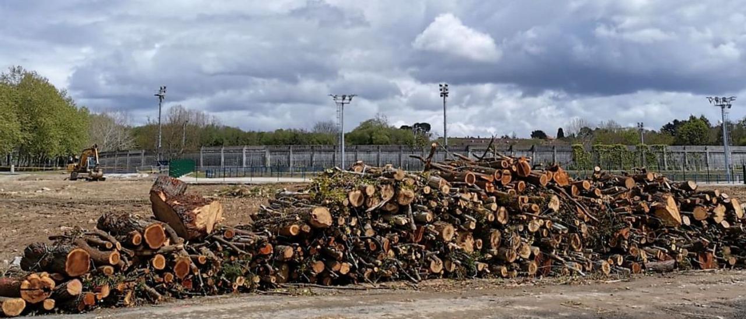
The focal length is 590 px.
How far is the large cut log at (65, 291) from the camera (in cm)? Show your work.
Opposite edges: (52, 297), (82, 284)
Physical size ≈ 39.8 cm
Size in pixels = √((82 − 52)² + (297 − 284)²) = 33 px
Distance from the camera = focal length × physical size ÷ size in pixels = 590 × 39.8 ÷ 33 = 711.6 cm
